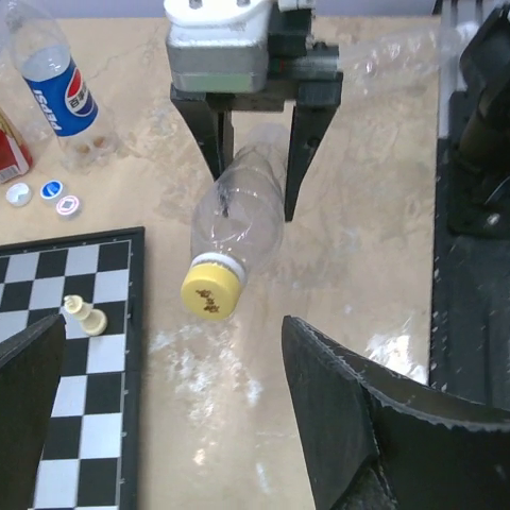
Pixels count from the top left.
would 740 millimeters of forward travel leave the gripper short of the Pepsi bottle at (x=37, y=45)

No.

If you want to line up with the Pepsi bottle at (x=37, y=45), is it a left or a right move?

left

